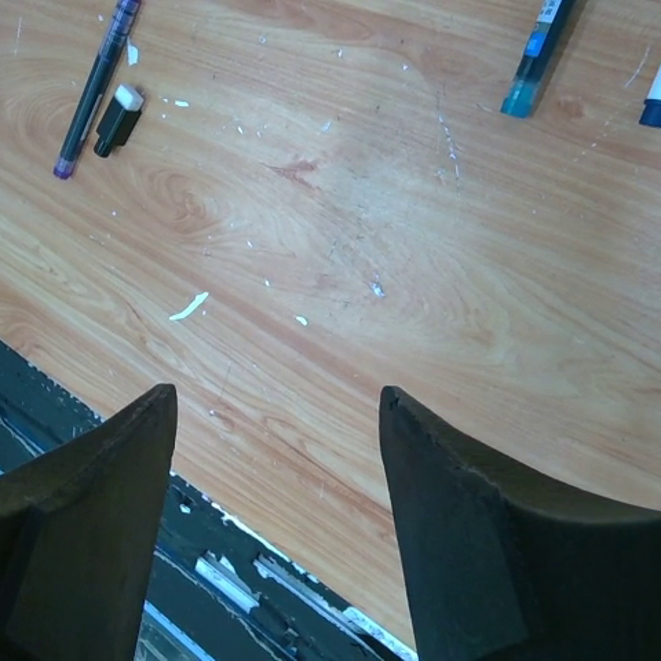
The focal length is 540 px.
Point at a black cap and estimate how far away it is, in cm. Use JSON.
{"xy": [121, 116], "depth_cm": 27.8}
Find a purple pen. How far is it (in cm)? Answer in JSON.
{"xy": [99, 86], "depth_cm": 28.9}
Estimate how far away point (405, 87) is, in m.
0.214
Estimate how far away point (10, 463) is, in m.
0.436
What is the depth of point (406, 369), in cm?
24.3
